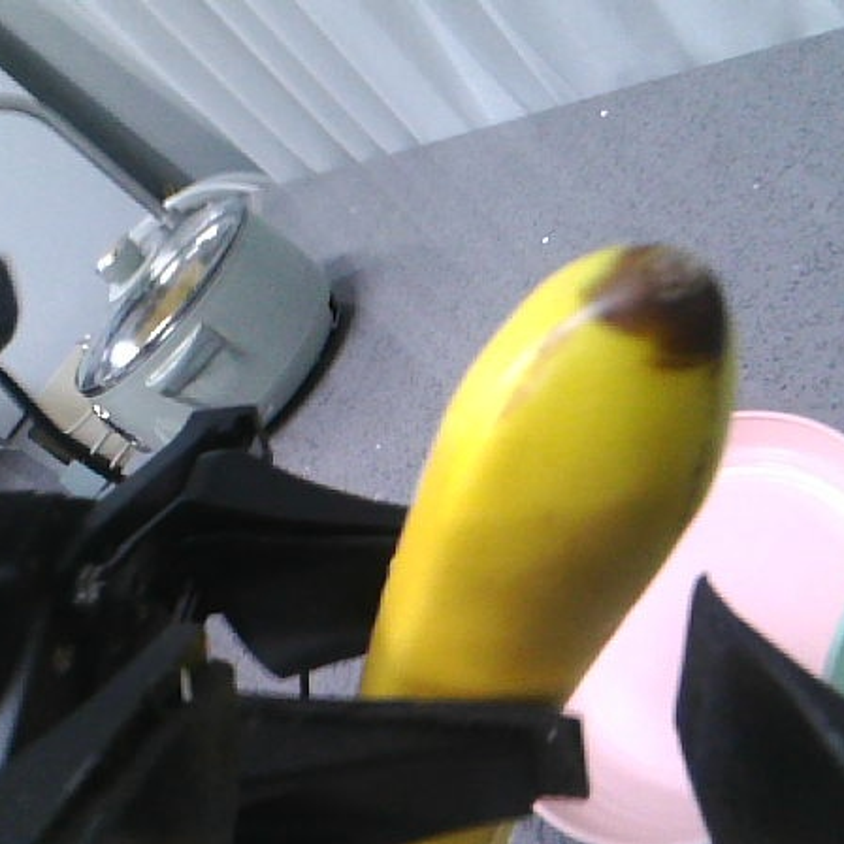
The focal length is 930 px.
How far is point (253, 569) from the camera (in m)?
0.21
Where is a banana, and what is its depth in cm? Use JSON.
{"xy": [569, 470], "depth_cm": 11.4}
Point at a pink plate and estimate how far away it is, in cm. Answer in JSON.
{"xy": [799, 513], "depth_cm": 39.6}
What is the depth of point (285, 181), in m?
1.39
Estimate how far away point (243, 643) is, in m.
0.22
